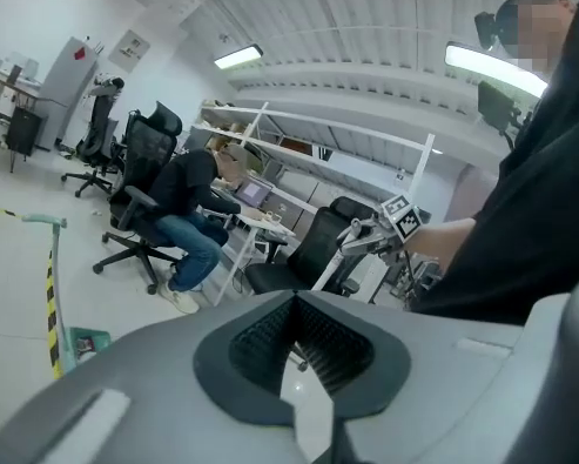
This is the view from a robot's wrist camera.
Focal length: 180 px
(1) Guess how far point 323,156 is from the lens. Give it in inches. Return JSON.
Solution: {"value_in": 193.0}
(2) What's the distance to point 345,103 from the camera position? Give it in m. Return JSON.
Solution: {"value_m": 2.035}
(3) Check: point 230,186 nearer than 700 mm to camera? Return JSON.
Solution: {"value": false}
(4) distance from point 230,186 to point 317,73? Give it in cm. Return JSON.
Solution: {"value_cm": 198.7}
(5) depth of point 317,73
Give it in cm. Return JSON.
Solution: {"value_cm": 183.1}
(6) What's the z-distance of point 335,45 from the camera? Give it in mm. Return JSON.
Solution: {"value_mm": 1378}
